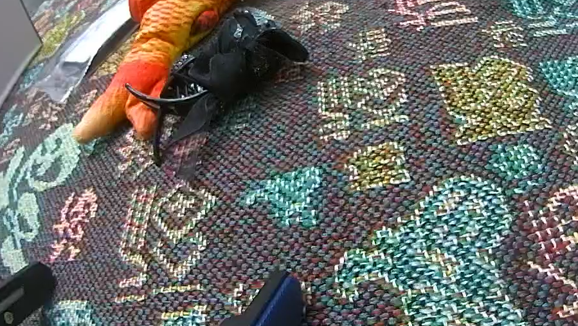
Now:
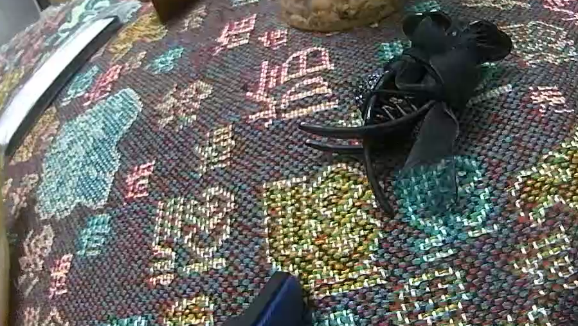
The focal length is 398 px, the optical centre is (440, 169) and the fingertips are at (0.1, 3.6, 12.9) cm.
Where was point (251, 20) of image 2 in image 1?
out of view
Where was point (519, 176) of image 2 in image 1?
out of view
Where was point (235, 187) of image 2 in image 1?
[402, 68]
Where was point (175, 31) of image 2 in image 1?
out of view
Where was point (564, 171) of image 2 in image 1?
out of view
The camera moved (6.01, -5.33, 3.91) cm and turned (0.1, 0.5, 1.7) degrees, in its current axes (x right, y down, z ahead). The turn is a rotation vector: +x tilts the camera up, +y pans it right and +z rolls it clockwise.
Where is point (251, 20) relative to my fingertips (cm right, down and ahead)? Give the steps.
In image 1: out of view, so can't triangulate
Depth by eye ≈ 22.0 cm
Right of the camera ≈ -12.0 cm
Down from the camera ≈ -9.4 cm
Offset = (right, down, depth) - fingertips = (-12.0, -9.4, 22.0) - (0.1, 3.6, 12.9) = (-12.1, -13.0, 9.1) cm
If I closed now, would that point be between the fingertips? no
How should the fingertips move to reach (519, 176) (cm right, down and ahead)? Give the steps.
In image 1: out of view, so can't triangulate
Depth by eye ≈ 13.9 cm
Right of the camera = (x - centre x) * depth / focal length = (519 - 440) * 13.9 / 398 = 2.8 cm
Down from the camera = (y - centre y) * depth / focal length = (176 - 169) * 13.9 / 398 = 0.2 cm
Offset = (right, down, depth) - fingertips = (2.8, 0.2, 13.9) - (0.1, 3.6, 12.9) = (2.7, -3.4, 1.0) cm
If I closed now, would that point be between the fingertips? no
